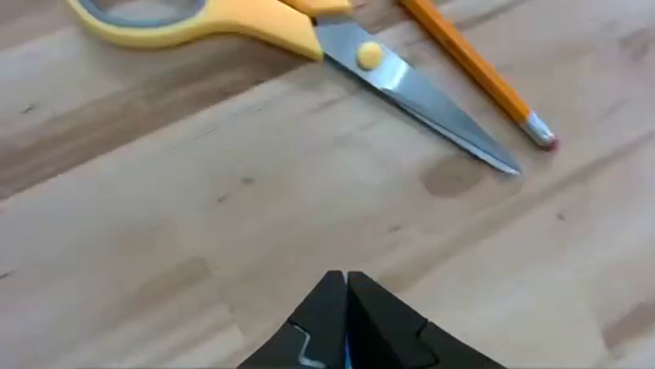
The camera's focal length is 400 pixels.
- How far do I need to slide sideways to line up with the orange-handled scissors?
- Left 0.006 metres.
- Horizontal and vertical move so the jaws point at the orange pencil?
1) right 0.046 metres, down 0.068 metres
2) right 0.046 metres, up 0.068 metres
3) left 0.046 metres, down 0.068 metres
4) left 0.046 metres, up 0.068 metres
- 2) right 0.046 metres, up 0.068 metres
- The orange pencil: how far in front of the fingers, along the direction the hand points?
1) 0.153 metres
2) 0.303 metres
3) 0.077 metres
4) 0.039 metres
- 3) 0.077 metres
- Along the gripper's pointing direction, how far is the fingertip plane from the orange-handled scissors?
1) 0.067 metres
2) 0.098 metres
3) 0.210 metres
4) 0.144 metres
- 1) 0.067 metres
